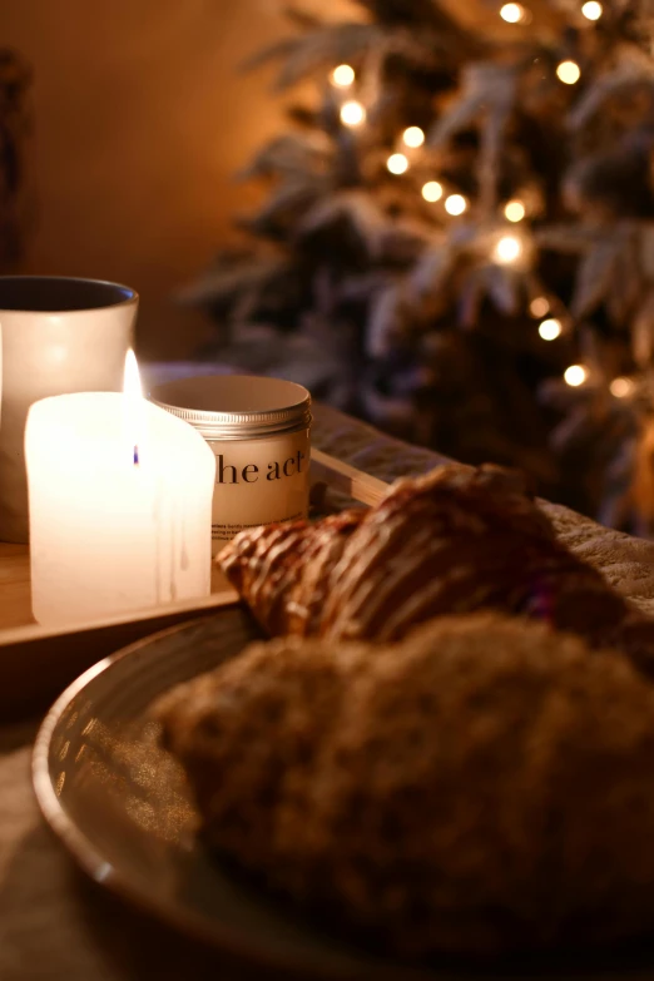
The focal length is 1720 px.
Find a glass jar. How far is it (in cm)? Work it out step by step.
Pixel: (248, 445)
Opposite edges: (218, 375), (281, 520)
Apparent size = sqrt((281 - 218)^2 + (520 - 375)^2) = 158 px
Actual size ≈ 6.6 cm
Distance = focal length * actual size / apparent size = 1720 * 6.6 / 158 = 71.8 cm
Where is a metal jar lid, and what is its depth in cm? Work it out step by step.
Pixel: (236, 405)
Opposite edges: (149, 397), (310, 411)
Apparent size = sqrt((310 - 149)^2 + (411 - 397)^2) = 162 px
Actual size ≈ 7.1 cm
Distance = focal length * actual size / apparent size = 1720 * 7.1 / 162 = 75.4 cm
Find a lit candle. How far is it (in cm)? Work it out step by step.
Pixel: (115, 505)
Opposite edges: (118, 613), (128, 355)
Apparent size = sqrt((128 - 118)^2 + (613 - 355)^2) = 258 px
Actual size ≈ 10.0 cm
Distance = focal length * actual size / apparent size = 1720 * 10.0 / 258 = 66.7 cm
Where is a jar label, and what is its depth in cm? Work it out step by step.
Pixel: (258, 482)
Opposite edges: (212, 528), (308, 435)
Apparent size = sqrt((308 - 212)^2 + (528 - 435)^2) = 134 px
Actual size ≈ 5.6 cm
Distance = focal length * actual size / apparent size = 1720 * 5.6 / 134 = 71.9 cm
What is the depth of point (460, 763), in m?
0.47
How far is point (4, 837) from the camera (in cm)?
54.9
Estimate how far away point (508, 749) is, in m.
0.47
